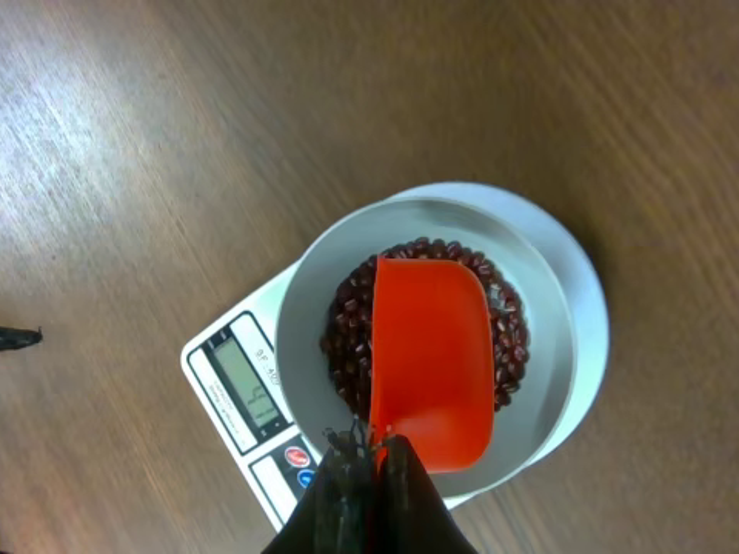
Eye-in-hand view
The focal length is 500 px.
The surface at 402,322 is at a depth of 11.1 centimeters.
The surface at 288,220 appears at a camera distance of 30.2 centimeters.
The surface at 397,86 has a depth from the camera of 28.7 centimeters.
